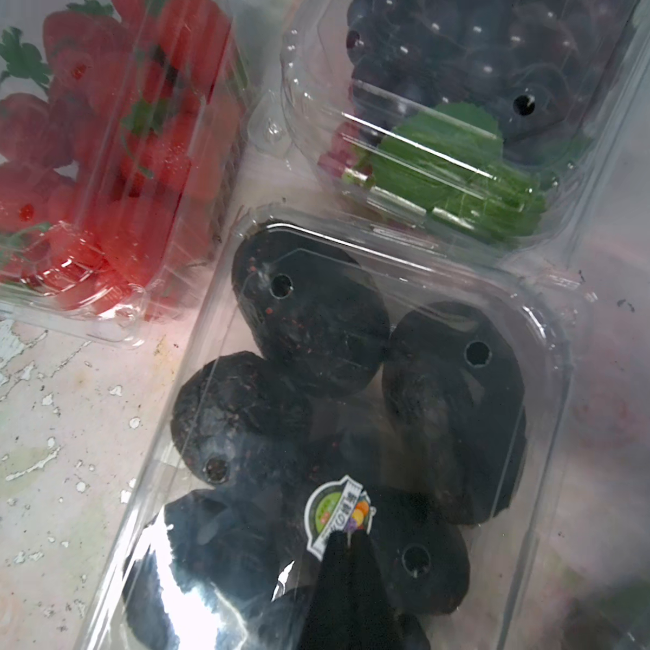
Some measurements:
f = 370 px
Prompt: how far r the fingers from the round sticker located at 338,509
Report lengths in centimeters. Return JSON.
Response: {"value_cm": 3.0}

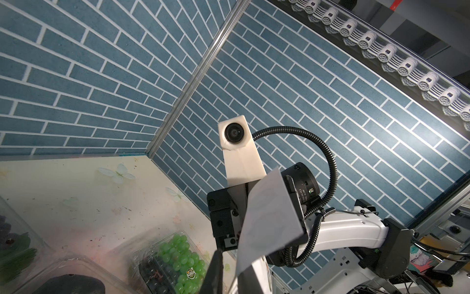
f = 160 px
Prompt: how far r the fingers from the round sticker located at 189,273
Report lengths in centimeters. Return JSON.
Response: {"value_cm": 32.8}

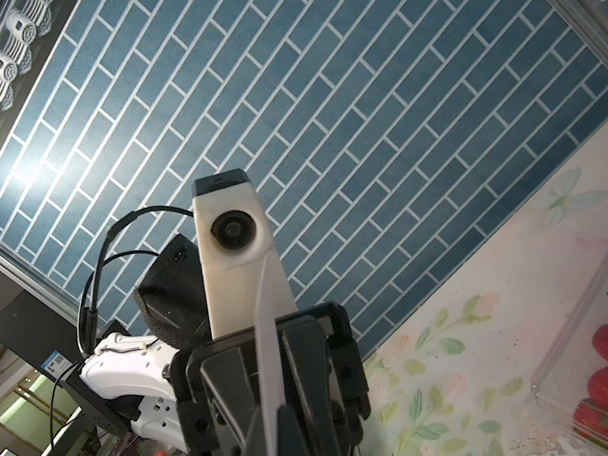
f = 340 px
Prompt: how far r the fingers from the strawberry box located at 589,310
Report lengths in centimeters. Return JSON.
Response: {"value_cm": 39.4}

